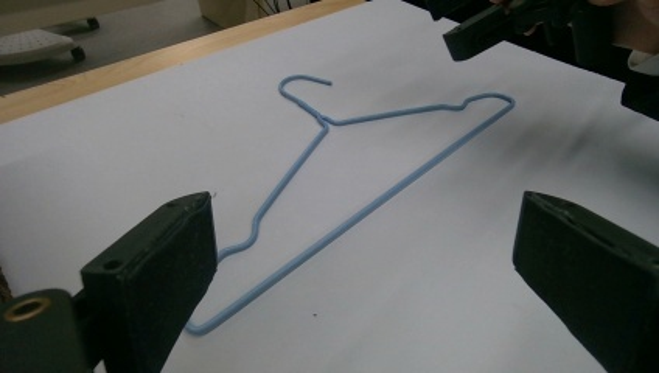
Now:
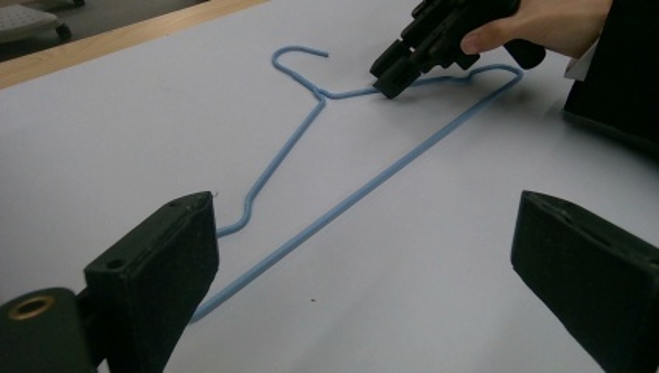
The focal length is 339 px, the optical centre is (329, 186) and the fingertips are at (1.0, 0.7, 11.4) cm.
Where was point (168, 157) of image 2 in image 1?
[180, 180]
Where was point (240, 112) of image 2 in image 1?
[248, 138]
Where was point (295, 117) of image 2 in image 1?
[300, 142]
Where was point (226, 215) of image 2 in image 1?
[233, 233]
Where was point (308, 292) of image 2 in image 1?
[311, 308]
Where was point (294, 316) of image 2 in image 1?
[297, 330]
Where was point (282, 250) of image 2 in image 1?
[287, 268]
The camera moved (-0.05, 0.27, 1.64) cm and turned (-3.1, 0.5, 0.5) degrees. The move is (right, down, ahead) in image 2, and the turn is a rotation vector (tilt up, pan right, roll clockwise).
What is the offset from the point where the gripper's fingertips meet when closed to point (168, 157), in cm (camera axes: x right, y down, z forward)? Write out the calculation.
In image 1: (180, 180)
Lens distortion: small
With the camera's turn undone = (180, 180) rotated by (3.1, -0.5, -0.5) degrees = (176, 163)
Disparity in x = 176 - 168 = 8 px, too small to triangulate
Depth by eye ≈ 26.5 cm
Right of the camera = (x - centre x) · depth / focal length = (168 - 329) · 26.5 / 339 = -12.6 cm
Down from the camera = (y - centre y) · depth / focal length = (157 - 186) · 26.5 / 339 = -2.3 cm
From the fingertips = (right, down, depth) - fingertips = (-12.6, -2.3, 26.5) - (1.0, 0.7, 11.4) = (-13.6, -3.0, 15.1) cm
Between the fingers? no
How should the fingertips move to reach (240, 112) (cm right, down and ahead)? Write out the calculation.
In image 1: (248, 138)
Lens distortion: small
With the camera's turn undone = (248, 138) rotated by (3.1, -0.5, -0.5) degrees = (244, 120)
Disparity in y = 120 - 112 = 8 px, too small to triangulate
Depth by eye ≈ 30.3 cm
Right of the camera ≈ -8.1 cm
Down from the camera ≈ -6.7 cm
From the fingertips = (right, down, depth) - fingertips = (-8.1, -6.7, 30.3) - (1.0, 0.7, 11.4) = (-9.1, -7.4, 18.9) cm
Between the fingers? no
